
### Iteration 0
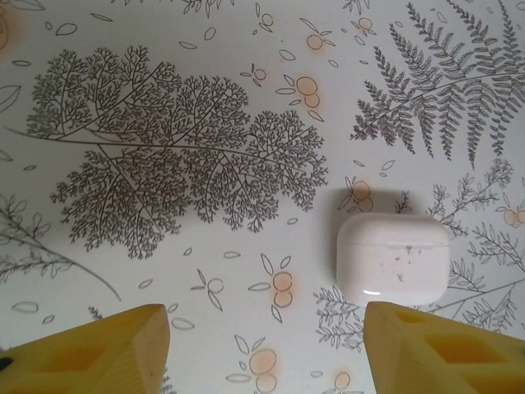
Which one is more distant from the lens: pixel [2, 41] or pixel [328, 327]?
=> pixel [328, 327]
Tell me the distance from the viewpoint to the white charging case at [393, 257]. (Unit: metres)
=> 0.153 m
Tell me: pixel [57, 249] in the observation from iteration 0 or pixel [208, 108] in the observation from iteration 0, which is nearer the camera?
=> pixel [57, 249] in the observation from iteration 0

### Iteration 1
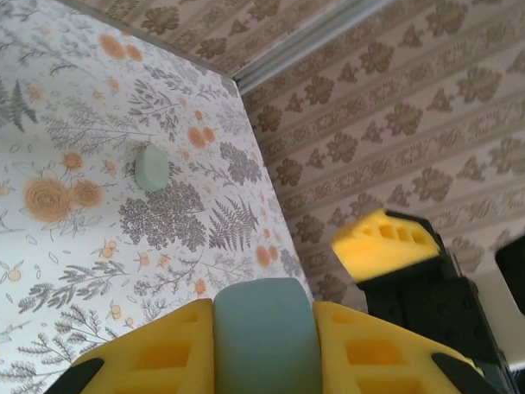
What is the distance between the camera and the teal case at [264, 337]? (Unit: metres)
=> 0.073 m
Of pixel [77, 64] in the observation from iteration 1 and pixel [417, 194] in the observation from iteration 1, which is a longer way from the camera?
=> pixel [417, 194] in the observation from iteration 1

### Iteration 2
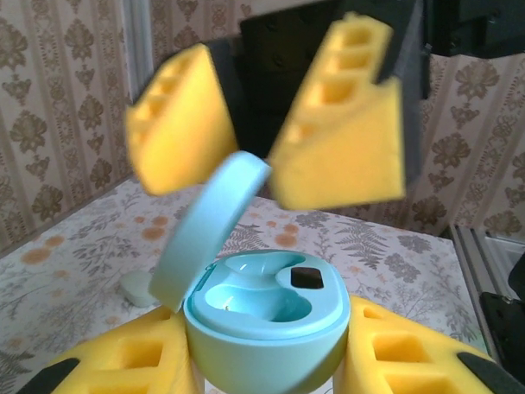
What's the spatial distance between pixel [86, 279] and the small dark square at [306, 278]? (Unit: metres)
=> 0.498 m

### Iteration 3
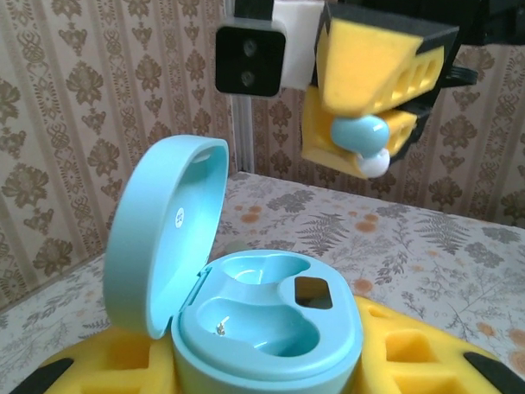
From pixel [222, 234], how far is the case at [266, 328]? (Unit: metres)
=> 0.609 m
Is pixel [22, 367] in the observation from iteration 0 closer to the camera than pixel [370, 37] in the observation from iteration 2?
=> yes
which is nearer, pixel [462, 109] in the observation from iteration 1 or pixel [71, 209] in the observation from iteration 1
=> pixel [71, 209] in the observation from iteration 1
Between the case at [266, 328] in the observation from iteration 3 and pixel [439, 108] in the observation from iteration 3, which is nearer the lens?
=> the case at [266, 328] in the observation from iteration 3
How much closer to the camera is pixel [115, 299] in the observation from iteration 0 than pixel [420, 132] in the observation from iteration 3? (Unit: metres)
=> 0.039 m
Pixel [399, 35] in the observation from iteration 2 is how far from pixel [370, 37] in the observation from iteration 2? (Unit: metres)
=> 0.009 m
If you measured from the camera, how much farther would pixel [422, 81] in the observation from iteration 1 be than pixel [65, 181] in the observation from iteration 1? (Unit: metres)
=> 0.302 m
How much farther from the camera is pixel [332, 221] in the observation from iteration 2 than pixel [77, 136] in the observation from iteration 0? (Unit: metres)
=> 0.548 m
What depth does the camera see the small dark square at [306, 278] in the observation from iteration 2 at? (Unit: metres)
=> 0.084 m
